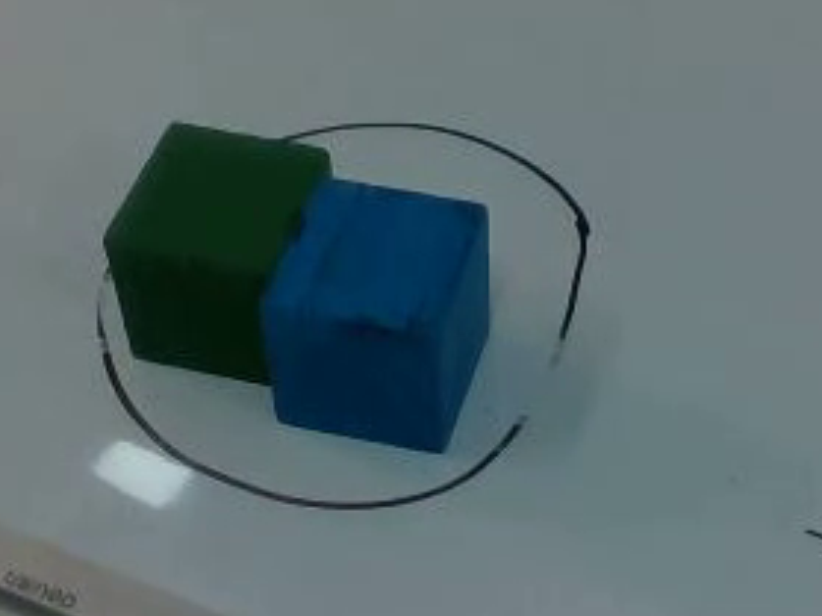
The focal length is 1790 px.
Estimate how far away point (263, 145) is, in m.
0.497
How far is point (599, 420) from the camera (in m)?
0.493
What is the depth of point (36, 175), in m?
0.572
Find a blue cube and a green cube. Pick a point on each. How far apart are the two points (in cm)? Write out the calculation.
Blue cube: pixel (372, 313), depth ≈ 45.1 cm
Green cube: pixel (201, 231), depth ≈ 47.7 cm
Offset in the image plane ≈ 5.2 cm
Depth offset = 47.7 − 45.1 = 2.6 cm
Distance = √(offset in the image plane² + depth offset²) = √(5.2² + 2.6²) = 5.8 cm
